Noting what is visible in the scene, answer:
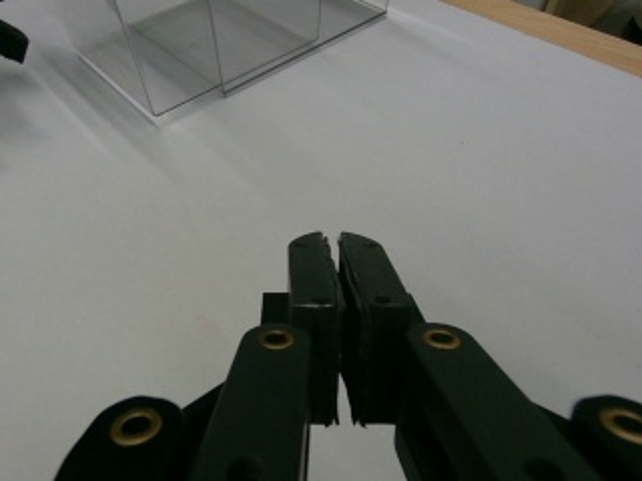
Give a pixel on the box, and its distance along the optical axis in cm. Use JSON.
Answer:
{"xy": [219, 51], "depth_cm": 30.1}

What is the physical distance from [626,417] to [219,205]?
23.4 centimetres

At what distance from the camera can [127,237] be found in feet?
0.810

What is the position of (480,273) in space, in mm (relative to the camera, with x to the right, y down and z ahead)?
(85, 18, 239)

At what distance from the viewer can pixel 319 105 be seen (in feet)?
1.081

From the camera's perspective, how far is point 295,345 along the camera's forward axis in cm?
6.9

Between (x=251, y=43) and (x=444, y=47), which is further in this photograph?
(x=444, y=47)

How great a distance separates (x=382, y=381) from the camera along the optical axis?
7.8cm

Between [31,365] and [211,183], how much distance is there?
0.142m

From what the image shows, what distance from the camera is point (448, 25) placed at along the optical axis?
1.324ft

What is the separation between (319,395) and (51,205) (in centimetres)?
25.3

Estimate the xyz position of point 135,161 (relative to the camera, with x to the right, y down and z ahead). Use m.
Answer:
(-0.126, -0.054, 0.287)

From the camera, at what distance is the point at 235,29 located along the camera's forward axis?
0.300 m

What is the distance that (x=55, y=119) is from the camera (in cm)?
31.4

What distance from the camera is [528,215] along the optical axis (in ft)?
0.875

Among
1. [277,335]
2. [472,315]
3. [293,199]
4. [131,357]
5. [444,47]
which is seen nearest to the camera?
[277,335]

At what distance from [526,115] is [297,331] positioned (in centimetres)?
31.5

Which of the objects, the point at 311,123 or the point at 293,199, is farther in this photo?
the point at 311,123
